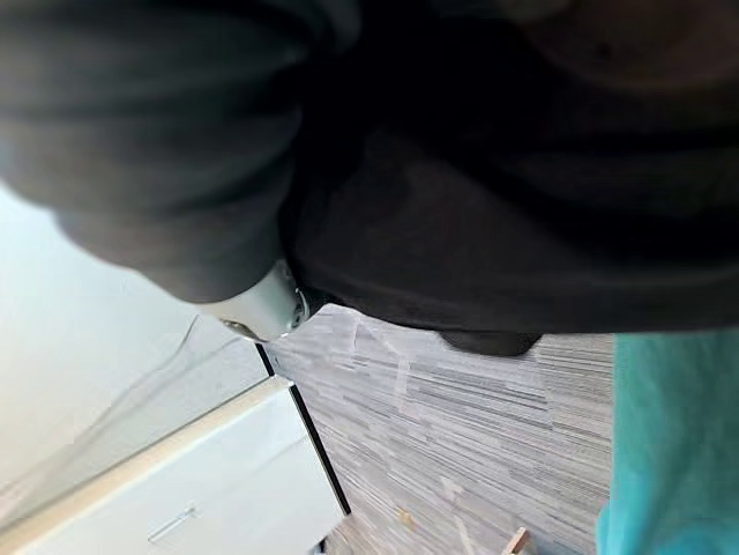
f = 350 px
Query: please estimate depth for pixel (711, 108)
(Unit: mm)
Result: The depth is 99 mm.
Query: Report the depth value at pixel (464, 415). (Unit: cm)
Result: Approximately 106.0 cm.
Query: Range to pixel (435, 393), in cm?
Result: It's 113.1 cm away.
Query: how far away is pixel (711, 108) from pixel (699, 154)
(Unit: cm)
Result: That's roughly 1.3 cm.
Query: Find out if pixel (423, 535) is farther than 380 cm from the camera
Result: No
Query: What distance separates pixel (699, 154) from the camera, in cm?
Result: About 10.4 cm from the camera.
